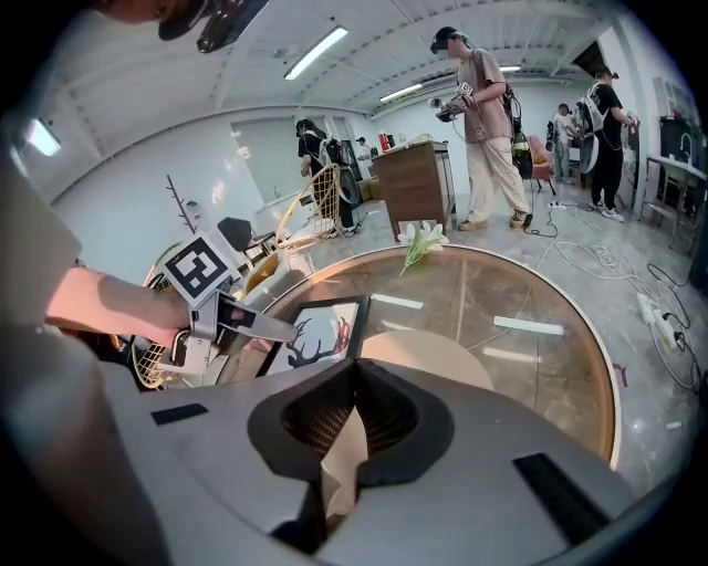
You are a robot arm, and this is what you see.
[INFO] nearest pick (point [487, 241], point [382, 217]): point [487, 241]
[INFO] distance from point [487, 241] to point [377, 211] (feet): 6
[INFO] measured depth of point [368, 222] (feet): 8
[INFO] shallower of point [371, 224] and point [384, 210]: point [371, 224]
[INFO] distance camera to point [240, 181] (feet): 8
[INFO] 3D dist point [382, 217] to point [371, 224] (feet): 1
